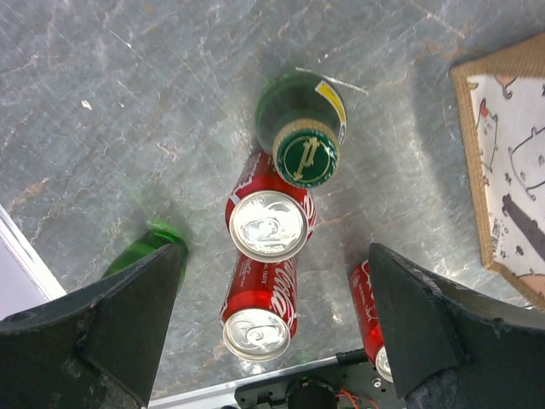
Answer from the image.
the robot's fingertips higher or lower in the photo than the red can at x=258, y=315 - higher
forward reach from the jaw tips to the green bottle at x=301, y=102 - 2.9 inches
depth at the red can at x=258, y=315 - 10.1 inches
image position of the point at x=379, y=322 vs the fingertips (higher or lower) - lower
